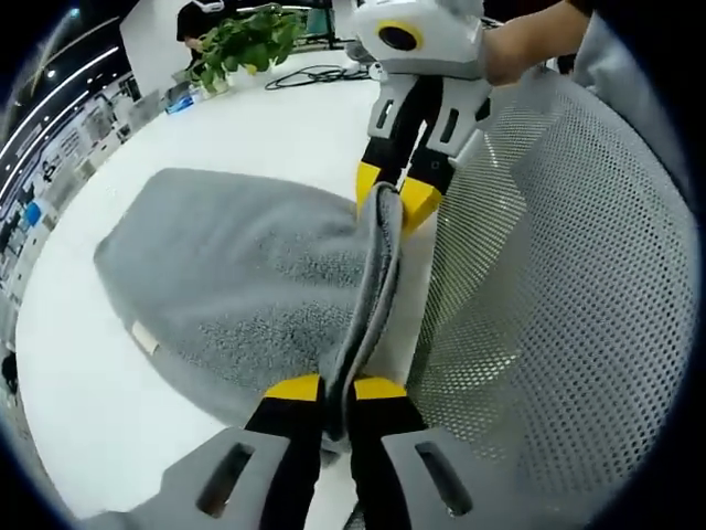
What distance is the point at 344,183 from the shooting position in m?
0.219

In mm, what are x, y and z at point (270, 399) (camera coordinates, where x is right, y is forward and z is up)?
(-30, 79, -52)

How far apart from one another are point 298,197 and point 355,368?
0.491ft

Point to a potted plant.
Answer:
[248,42]

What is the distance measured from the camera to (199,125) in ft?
1.287

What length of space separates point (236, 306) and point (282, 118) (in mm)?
338

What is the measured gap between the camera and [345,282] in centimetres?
14.2

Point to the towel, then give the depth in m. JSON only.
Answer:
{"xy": [232, 287], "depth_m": 0.156}

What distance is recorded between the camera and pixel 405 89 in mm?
134

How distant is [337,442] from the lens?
0.096 m

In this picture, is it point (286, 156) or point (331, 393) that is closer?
point (331, 393)

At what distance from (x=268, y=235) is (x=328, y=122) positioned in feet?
0.784

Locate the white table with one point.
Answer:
(99, 410)

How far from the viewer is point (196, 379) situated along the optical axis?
0.117 metres

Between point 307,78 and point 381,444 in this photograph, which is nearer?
point 381,444

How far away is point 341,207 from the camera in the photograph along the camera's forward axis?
192mm

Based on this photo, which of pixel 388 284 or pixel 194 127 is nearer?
pixel 388 284

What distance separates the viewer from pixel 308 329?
0.412ft

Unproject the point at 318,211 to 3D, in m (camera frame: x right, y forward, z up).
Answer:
(-0.022, 0.183, 0.045)

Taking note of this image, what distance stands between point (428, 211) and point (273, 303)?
0.373ft
